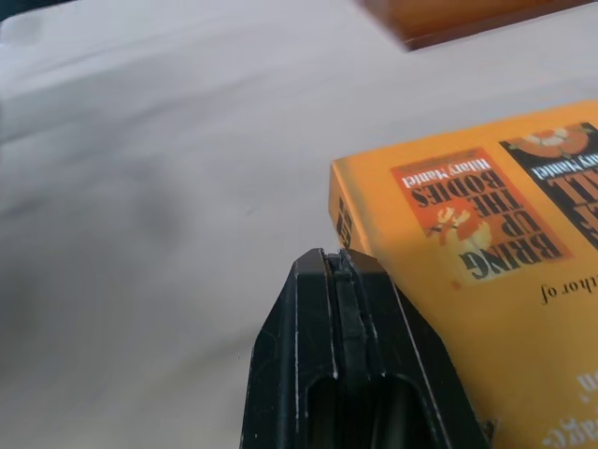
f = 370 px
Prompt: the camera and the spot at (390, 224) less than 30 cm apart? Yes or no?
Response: yes

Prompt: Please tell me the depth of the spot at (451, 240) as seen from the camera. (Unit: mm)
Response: 106 mm

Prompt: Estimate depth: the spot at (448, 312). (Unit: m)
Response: 0.088 m

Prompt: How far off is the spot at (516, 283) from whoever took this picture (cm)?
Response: 9.8 cm

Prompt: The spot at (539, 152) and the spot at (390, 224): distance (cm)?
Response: 6.2 cm

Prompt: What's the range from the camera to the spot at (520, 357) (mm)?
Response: 81 mm

